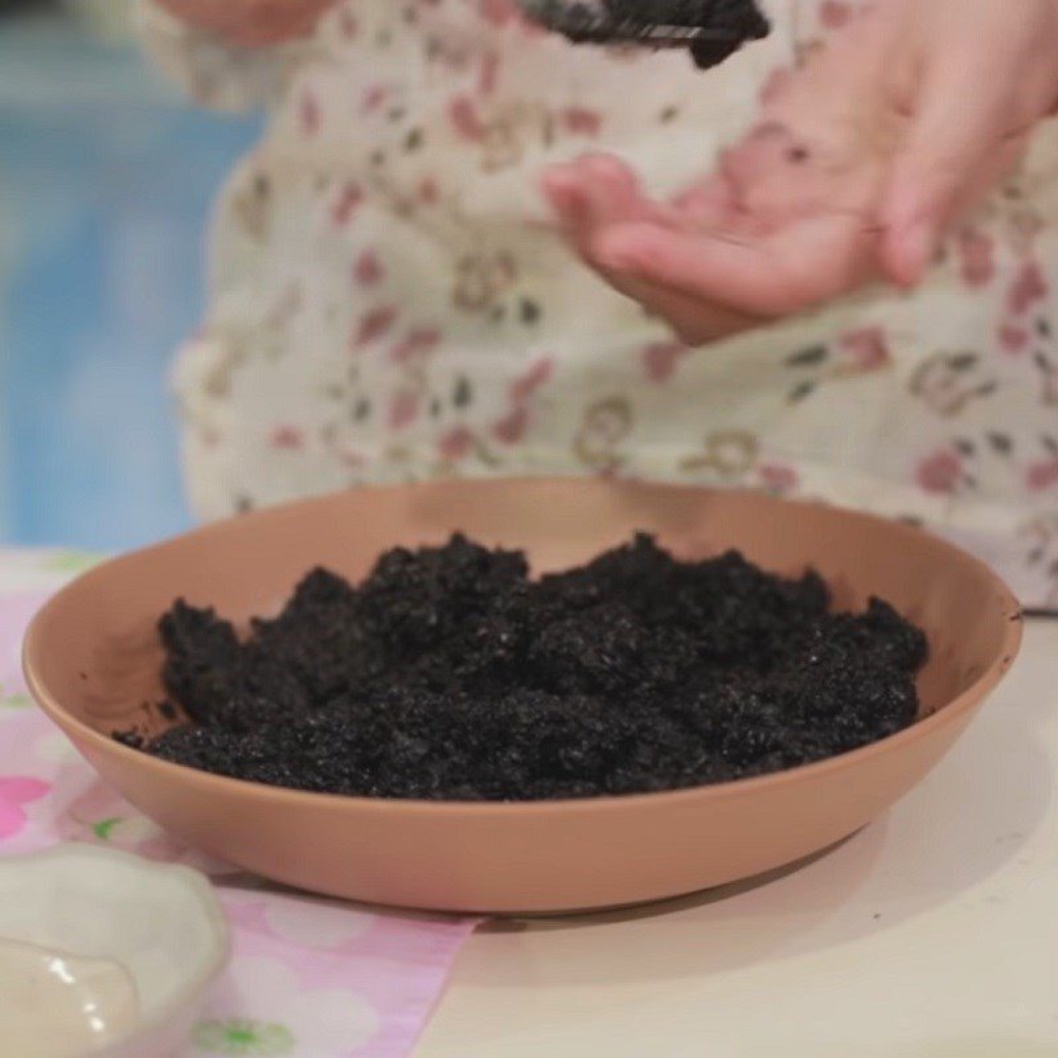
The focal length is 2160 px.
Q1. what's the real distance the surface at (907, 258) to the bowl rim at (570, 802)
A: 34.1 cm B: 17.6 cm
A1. B

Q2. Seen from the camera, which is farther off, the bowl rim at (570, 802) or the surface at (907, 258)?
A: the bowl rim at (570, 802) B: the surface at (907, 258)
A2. B

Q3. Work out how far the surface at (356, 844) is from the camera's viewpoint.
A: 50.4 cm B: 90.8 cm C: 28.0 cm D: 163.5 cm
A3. A

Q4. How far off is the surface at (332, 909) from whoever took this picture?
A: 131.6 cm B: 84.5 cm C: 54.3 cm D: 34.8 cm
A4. C

